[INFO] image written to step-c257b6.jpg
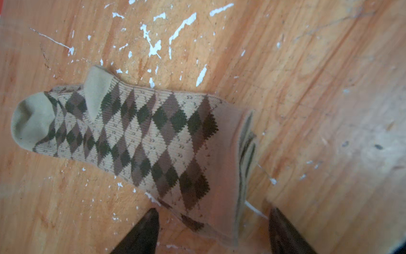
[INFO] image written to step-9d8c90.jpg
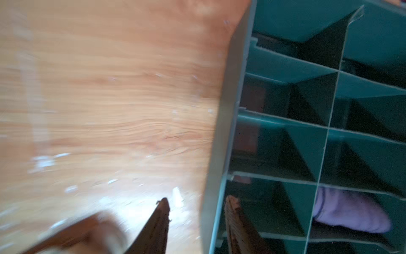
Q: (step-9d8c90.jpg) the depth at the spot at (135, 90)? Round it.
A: 19 centimetres
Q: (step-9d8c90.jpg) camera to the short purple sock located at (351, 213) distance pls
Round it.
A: 17 centimetres
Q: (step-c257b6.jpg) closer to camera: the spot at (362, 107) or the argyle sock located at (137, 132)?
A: the spot at (362, 107)
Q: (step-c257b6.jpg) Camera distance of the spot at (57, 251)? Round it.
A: 24 centimetres
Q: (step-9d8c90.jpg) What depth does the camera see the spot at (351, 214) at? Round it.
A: 17 centimetres
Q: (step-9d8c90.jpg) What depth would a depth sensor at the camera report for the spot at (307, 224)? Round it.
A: 16 centimetres
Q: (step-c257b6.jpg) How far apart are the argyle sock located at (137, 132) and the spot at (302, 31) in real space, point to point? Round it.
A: 14 centimetres
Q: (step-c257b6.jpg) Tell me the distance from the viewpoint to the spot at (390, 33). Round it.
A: 7 centimetres
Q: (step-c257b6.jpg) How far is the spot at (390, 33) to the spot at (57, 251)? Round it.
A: 40 centimetres
